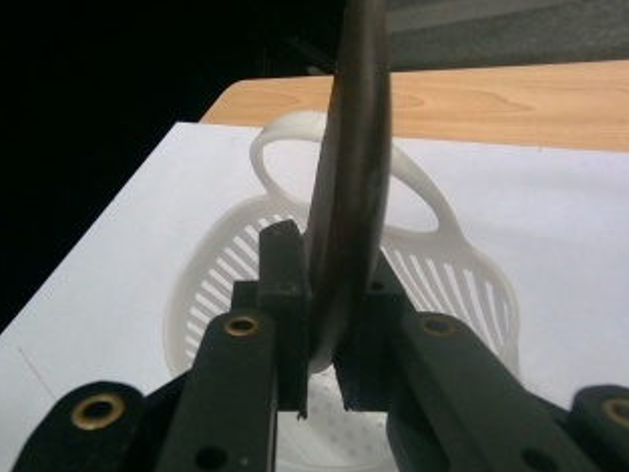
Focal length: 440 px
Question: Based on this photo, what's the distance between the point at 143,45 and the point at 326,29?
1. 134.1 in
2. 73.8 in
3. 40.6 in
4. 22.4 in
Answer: 4.

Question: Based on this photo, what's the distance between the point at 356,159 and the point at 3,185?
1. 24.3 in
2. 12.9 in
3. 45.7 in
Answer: 3.

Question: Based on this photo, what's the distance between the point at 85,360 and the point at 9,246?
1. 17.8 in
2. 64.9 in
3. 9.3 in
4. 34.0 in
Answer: 4.

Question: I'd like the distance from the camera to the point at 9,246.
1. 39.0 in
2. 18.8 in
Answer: 1.

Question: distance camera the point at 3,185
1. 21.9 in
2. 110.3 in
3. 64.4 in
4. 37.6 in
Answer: 4.

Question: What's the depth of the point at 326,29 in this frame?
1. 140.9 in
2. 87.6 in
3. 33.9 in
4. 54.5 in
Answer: 4.

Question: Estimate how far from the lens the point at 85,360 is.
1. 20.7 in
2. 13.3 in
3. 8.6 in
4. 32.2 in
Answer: 2.

